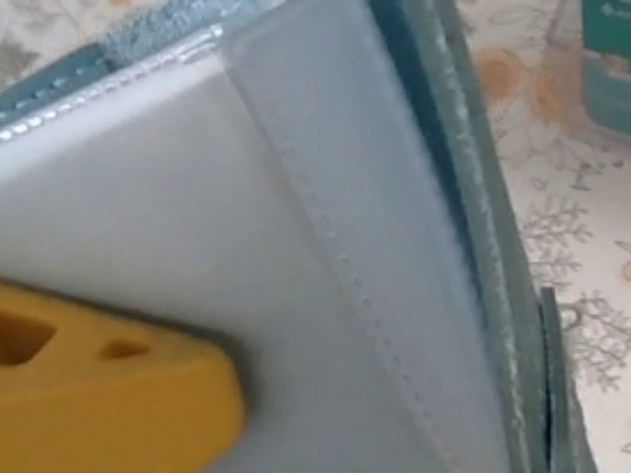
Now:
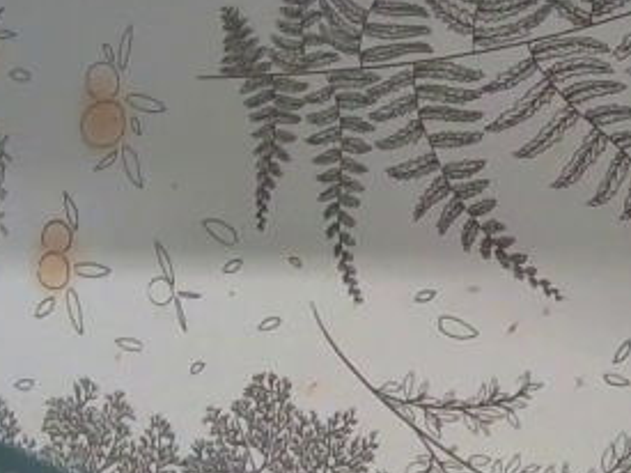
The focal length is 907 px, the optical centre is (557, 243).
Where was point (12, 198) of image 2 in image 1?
[629, 370]
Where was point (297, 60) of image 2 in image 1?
out of view
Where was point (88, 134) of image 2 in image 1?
out of view
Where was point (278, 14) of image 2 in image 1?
out of view
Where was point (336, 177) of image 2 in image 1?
out of view
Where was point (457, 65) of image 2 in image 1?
out of view
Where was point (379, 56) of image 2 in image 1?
out of view
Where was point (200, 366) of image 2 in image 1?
out of view
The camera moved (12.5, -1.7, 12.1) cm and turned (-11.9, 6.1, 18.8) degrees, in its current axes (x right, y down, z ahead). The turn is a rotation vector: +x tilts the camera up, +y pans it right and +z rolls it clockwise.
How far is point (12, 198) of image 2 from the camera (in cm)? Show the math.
Match in image 1: (629, 370)
Lens distortion: small
Corrected for the turn = (629, 370) rotated by (11.9, -6.1, -18.8) degrees = (540, 170)
Shift in x = 540 - 12 = 528 px
Pixels from centre = 540 - 557 = -17 px
Depth = (focal length * move right - pixels from centre * move ahead) / shift = (907 * 12.5 - (-17) * 12.1) / 528 = (11337.5 - (-205.7)) / 528 = 11543.2 / 528 = 21.9 cm
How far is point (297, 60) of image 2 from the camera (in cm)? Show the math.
Match in image 1: out of view, so can't triangulate
Estimated depth: about 19.2 cm
